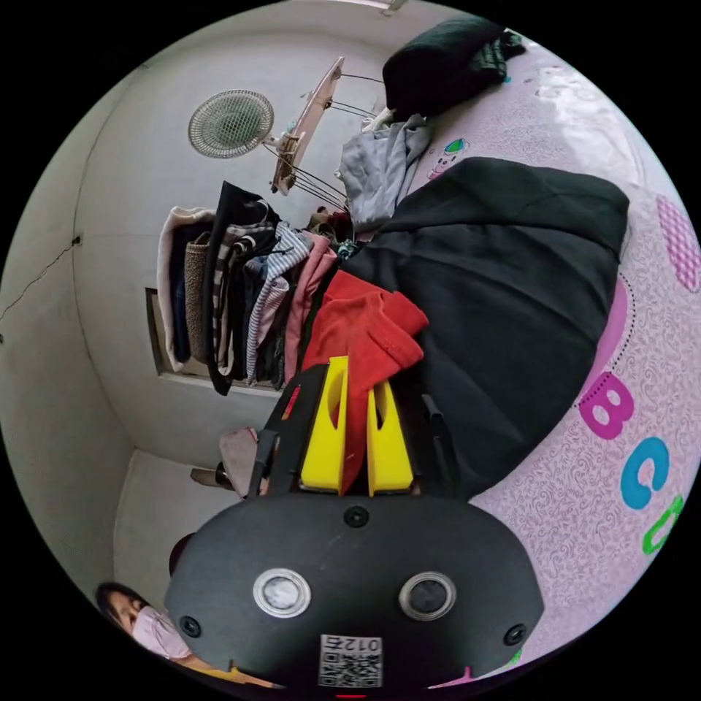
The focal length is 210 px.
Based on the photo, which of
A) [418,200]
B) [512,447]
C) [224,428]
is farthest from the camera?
[224,428]

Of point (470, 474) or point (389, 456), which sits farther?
point (470, 474)

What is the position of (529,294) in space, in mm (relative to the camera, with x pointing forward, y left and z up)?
(110, -126, 45)

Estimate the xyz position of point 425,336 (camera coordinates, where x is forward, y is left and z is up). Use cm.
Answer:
(17.6, -6.4, 1.8)

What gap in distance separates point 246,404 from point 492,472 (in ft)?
7.791

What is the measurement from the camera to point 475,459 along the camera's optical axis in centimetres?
13.0

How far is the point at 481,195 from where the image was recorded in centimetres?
13.9

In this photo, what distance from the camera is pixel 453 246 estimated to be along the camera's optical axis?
0.559ft

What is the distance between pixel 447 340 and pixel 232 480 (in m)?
2.380

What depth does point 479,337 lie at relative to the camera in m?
0.139

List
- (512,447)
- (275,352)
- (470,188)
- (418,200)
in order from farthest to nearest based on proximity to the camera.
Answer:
(275,352) → (418,200) → (470,188) → (512,447)

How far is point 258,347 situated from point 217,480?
10.771 feet

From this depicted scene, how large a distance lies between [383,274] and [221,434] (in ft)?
9.523

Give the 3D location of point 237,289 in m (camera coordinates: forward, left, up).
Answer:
(0.380, 0.243, 0.143)

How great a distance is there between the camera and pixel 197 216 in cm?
32.4

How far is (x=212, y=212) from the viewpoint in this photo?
0.371 metres

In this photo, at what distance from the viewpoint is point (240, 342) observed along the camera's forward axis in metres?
0.456

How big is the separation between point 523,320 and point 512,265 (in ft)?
0.148

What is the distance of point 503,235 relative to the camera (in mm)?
126

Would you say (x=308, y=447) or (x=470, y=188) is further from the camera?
(x=470, y=188)

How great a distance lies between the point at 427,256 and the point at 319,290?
0.895 ft

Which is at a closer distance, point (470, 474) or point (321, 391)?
point (321, 391)

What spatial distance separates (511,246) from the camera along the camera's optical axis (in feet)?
0.394
